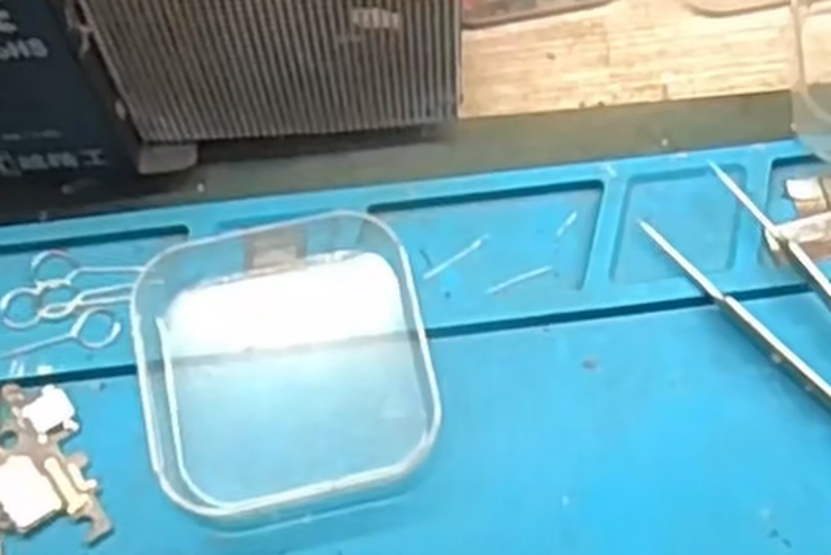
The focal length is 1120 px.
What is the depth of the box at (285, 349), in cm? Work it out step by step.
Endpoints: (140, 395), (428, 338)
Actual span ~ 6.7 cm
Span in pixels = sqrt((428 - 140)**2 + (395 - 338)**2) = 294 px
Depth = focal length * actual span / span in pixels = 1120 * 6.7 / 294 = 25.5 cm
